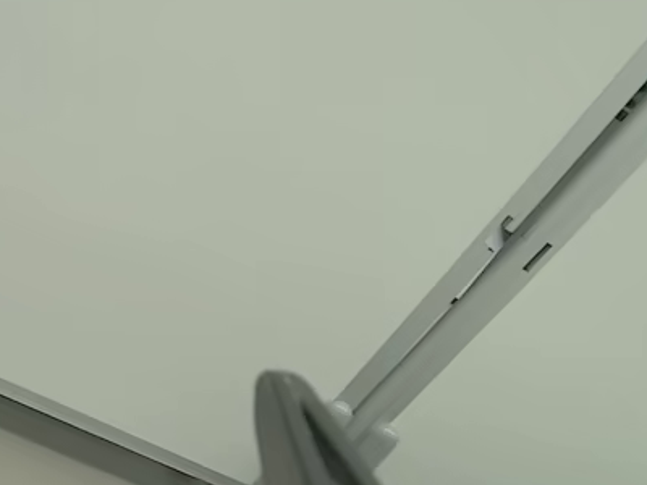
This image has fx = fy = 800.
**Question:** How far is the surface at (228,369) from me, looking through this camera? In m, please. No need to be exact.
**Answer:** 0.87 m

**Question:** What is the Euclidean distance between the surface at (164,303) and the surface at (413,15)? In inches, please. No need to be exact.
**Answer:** 14 in

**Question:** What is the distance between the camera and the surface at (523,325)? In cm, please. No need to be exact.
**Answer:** 94 cm

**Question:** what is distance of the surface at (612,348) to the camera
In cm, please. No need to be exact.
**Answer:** 98 cm

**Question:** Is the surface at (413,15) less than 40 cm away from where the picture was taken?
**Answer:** nope

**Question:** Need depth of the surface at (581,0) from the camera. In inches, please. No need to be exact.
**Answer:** 31 in

